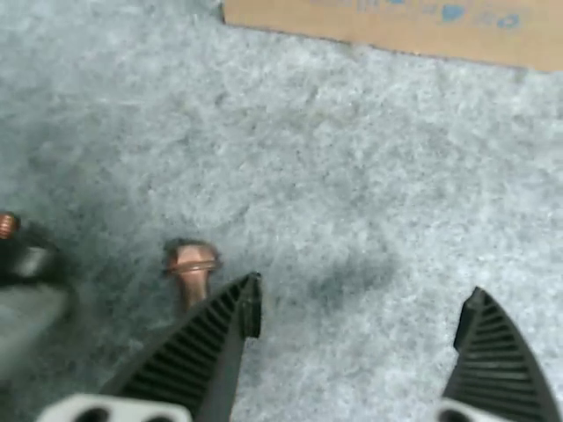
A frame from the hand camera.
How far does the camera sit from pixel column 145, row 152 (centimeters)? 15.5
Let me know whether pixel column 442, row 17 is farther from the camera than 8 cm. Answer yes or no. Yes
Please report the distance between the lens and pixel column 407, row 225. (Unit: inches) 6.0
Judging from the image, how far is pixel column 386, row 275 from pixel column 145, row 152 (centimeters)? 10.4
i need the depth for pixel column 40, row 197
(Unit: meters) 0.149
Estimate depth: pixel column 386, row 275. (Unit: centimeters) 14.7
